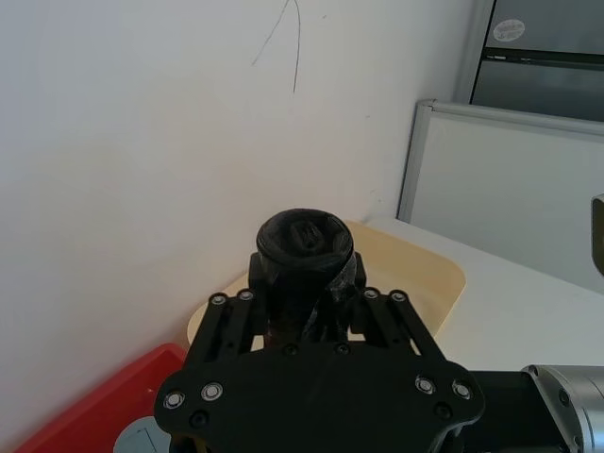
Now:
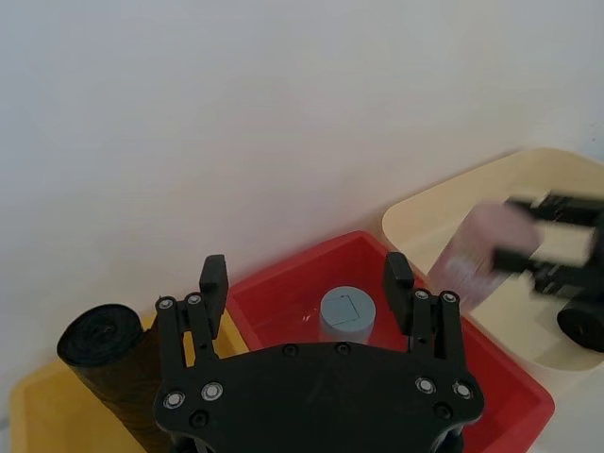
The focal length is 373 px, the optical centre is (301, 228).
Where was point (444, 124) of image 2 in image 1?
[234, 223]
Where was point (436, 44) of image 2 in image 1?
[201, 163]
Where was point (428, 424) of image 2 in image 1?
on the gripper
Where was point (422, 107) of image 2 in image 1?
[204, 215]
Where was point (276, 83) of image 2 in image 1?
[15, 234]
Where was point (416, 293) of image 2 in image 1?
on the gripper
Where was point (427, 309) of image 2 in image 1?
on the gripper
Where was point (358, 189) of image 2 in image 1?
[155, 303]
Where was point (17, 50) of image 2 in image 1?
out of view
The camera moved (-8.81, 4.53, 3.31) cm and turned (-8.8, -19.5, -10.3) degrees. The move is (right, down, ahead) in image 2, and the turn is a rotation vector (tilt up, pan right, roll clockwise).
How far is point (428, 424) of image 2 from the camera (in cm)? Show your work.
In image 1: it moves with the camera, so can't triangulate
Depth: about 9.1 cm
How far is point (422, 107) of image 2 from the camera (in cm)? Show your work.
In image 1: (204, 215)
Lens distortion: small
Corrected for the turn = (204, 215) rotated by (8.8, 19.5, 10.3) degrees = (341, 152)
Parallax in x = 341 - 422 = -81 px
Pixels from centre = 341 - 301 = 40 px
Depth = (focal length * move right - pixels from centre * move ahead) / parallax = (373 * (-8.81) - 40 * 3.31) / (-81) = (-3286.13 - 132.4) / (-81) = -3418.53 / (-81) = 42.2 cm
